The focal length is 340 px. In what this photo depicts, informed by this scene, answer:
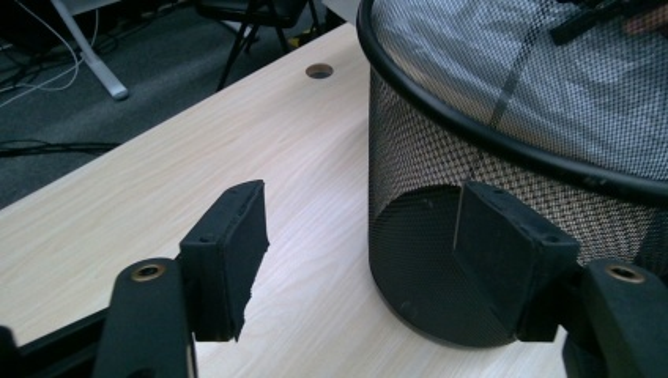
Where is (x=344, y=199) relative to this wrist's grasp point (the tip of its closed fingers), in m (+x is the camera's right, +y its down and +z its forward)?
(0.003, 0.005, 0.323)

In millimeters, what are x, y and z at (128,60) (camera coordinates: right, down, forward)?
(-1111, -695, 1834)

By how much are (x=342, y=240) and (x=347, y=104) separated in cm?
25.1

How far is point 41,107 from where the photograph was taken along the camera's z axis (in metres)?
1.589

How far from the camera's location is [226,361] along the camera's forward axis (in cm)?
32.2

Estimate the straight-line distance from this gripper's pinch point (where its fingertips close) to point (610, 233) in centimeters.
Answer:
10.8

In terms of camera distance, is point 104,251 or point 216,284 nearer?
point 216,284

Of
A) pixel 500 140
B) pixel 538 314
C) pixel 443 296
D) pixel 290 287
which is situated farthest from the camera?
pixel 290 287

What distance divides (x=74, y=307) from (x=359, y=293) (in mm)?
300

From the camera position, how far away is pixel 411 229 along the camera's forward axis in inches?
8.86

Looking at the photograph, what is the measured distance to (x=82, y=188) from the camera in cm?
45.6

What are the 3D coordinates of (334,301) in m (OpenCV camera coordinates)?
(0.001, 0.117, 0.356)

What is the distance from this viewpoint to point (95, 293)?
0.364m

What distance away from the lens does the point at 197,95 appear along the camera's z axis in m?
1.629

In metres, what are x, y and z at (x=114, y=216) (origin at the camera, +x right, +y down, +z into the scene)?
(-0.276, 0.034, 0.427)

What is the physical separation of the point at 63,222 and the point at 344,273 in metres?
0.354

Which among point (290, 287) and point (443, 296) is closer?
point (443, 296)

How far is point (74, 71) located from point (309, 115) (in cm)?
186.1

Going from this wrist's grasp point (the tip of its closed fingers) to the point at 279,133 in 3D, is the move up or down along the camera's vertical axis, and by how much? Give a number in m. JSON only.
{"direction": "up", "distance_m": 0.092}

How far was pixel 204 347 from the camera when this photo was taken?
32.9 cm

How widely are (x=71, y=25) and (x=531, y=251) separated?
7.050ft

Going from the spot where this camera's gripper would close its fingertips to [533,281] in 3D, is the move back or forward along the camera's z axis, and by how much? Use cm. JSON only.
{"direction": "back", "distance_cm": 4.5}

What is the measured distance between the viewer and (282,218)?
0.420 meters

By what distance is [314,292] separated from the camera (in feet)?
1.188

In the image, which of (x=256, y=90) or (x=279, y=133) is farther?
(x=256, y=90)

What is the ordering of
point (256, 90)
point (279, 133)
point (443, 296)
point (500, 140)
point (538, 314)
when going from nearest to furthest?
point (538, 314), point (500, 140), point (443, 296), point (279, 133), point (256, 90)
